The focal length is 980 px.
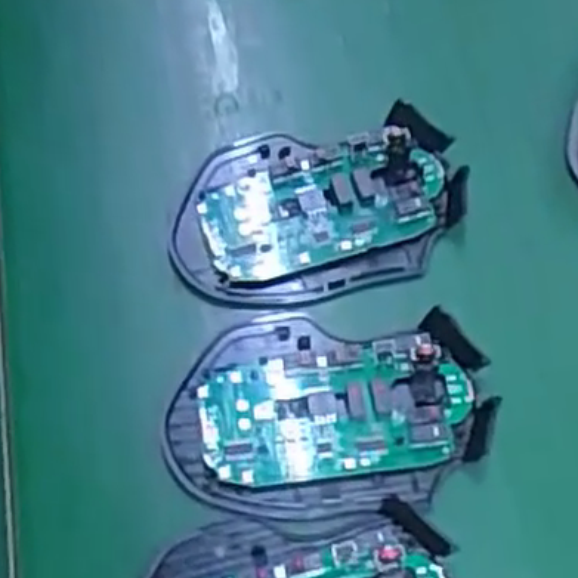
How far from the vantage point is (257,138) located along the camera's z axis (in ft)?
1.330

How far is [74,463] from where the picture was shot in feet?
1.177

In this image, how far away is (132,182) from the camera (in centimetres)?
40.5

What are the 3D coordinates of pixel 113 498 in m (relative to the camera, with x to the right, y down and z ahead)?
(-0.064, 0.076, 0.353)

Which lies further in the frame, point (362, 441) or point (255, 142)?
point (255, 142)

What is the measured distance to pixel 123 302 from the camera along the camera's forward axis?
1.257 ft

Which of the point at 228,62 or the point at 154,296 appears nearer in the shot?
the point at 154,296

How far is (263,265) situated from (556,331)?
5.49 inches

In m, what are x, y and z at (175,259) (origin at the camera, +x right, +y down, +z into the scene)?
(-0.045, -0.012, 0.386)

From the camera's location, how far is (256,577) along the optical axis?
0.334 meters

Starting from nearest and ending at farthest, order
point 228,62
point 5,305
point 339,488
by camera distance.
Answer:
1. point 339,488
2. point 5,305
3. point 228,62

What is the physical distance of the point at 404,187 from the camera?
38.8 cm

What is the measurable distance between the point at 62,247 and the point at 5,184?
4.1 centimetres

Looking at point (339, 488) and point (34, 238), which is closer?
point (339, 488)

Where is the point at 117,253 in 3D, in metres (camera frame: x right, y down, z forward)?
(-0.069, -0.014, 0.391)

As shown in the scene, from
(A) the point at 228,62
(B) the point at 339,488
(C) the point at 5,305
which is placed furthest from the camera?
(A) the point at 228,62

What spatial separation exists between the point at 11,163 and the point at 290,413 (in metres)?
0.166

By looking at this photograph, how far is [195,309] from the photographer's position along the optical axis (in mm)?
380

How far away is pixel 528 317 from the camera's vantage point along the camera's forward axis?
0.433m

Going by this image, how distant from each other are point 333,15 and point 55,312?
18.5 centimetres

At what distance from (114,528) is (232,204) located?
0.434ft

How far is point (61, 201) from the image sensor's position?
15.87 inches

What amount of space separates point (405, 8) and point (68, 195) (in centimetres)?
17.5
